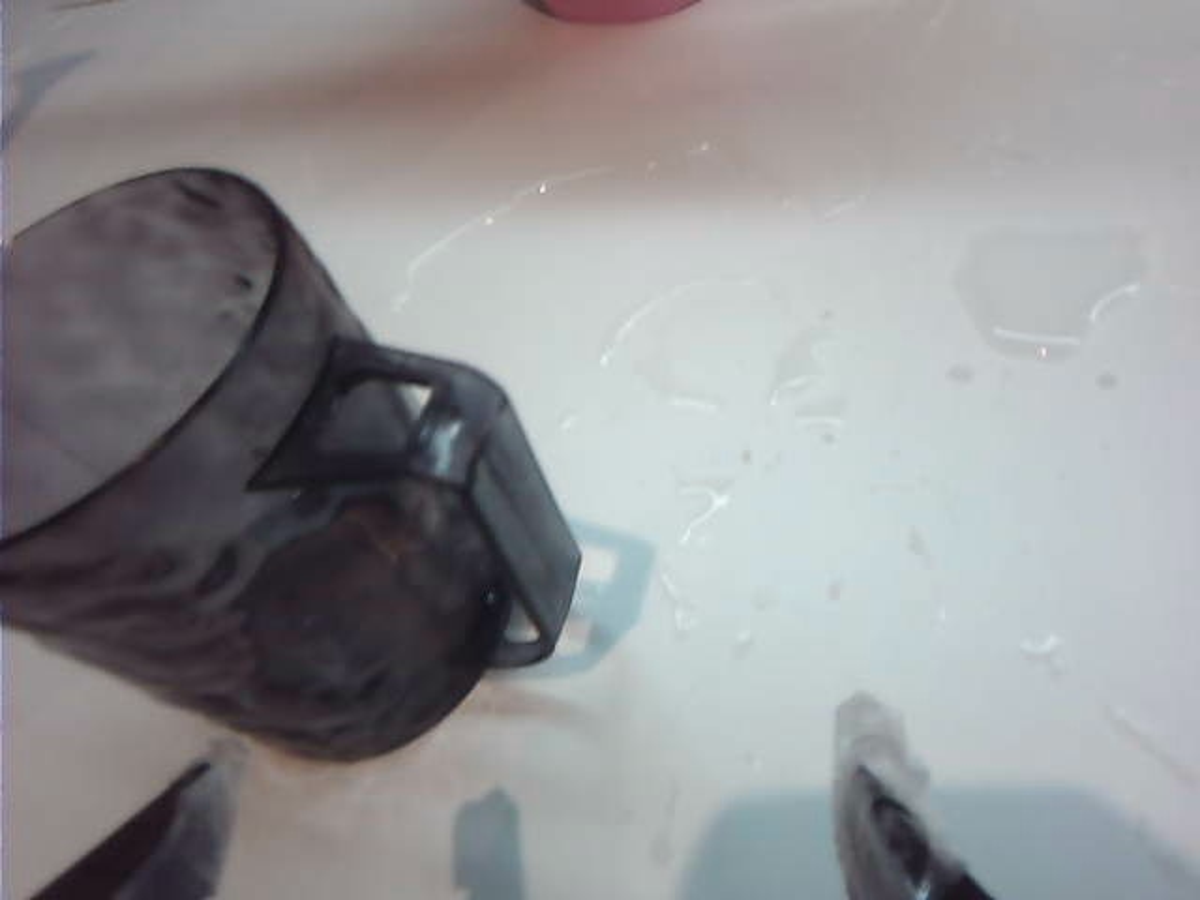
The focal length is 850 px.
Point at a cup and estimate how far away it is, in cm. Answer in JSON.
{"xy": [227, 509], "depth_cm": 12.3}
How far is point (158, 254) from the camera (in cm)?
16.2
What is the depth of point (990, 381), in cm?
19.3
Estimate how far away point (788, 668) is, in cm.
16.9
